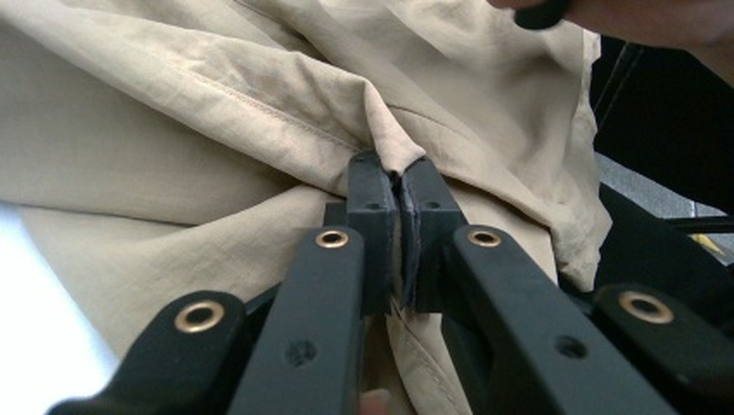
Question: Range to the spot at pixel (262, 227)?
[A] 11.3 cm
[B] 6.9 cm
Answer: [A]

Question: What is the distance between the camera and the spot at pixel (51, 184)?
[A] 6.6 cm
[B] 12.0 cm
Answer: [B]

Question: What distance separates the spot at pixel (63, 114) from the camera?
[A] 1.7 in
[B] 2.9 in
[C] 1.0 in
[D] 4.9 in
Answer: [D]

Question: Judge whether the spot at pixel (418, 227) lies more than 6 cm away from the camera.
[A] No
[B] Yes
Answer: [B]

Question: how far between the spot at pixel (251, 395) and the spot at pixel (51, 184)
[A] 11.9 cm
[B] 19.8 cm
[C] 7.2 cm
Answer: [A]

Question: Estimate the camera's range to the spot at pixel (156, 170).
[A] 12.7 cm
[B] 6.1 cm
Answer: [A]

